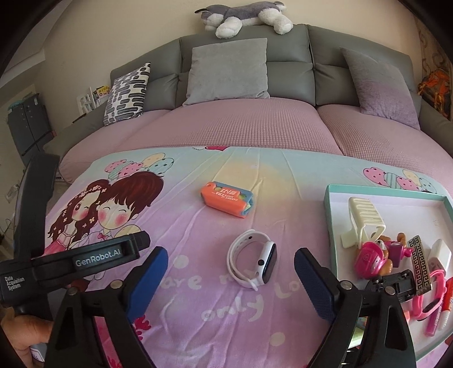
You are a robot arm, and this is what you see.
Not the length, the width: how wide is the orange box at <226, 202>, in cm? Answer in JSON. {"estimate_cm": 3.7}
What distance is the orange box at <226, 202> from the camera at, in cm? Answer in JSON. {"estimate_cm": 21.8}
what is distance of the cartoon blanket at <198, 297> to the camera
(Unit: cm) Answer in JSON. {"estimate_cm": 15.4}
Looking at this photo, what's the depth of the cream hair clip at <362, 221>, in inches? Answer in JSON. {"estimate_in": 4.9}
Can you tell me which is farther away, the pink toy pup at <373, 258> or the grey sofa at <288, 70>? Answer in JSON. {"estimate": "grey sofa"}
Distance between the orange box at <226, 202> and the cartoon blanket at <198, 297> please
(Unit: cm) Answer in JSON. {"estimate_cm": 11.7}
